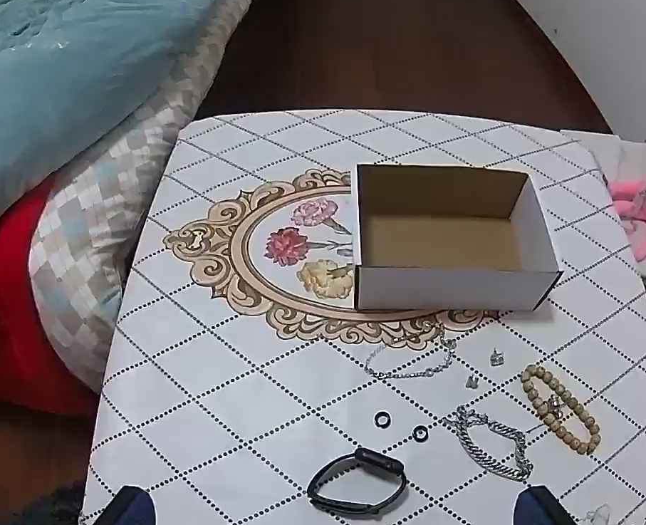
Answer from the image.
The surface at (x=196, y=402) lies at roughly 352 mm from the camera.
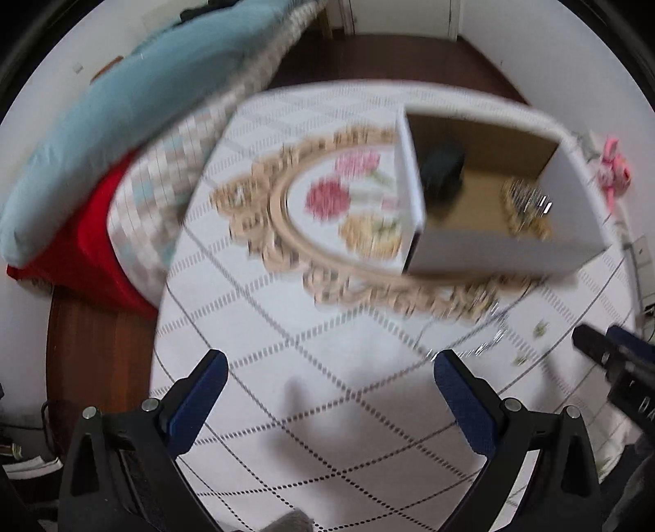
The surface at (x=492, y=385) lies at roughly 153 mm from the camera.
